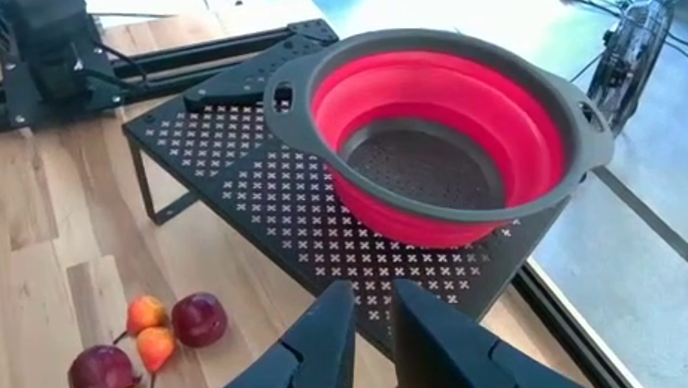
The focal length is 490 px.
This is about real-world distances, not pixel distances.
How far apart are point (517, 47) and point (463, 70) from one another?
2280 millimetres

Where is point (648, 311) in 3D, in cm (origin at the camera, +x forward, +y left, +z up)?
(152.5, -96.5, -37.2)

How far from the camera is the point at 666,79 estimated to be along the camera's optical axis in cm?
242.5

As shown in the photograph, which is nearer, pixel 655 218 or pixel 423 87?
pixel 423 87

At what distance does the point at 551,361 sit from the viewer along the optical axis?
0.457 meters

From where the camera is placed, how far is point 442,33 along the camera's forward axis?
401 millimetres

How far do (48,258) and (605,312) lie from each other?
154.6 centimetres

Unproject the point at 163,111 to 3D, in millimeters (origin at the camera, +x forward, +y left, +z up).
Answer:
(421, 158, 72)

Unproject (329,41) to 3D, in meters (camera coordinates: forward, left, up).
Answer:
(0.714, 0.022, 0.223)

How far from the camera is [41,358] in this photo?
40.1 centimetres

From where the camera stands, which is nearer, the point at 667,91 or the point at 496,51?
the point at 496,51

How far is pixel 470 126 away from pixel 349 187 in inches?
5.89

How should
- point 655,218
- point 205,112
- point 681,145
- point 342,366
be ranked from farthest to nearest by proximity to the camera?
point 681,145 > point 655,218 > point 205,112 > point 342,366

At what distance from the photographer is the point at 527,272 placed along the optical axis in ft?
1.648

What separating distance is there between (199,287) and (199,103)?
0.175m

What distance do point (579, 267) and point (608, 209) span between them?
328mm

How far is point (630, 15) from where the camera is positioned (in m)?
1.644

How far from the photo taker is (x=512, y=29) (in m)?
2.566

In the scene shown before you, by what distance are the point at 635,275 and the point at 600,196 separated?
13.52 inches

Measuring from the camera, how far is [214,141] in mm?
406

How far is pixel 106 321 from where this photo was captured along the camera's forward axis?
43.0cm

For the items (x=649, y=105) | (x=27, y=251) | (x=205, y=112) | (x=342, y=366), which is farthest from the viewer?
(x=649, y=105)

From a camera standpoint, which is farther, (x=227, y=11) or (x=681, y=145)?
(x=681, y=145)
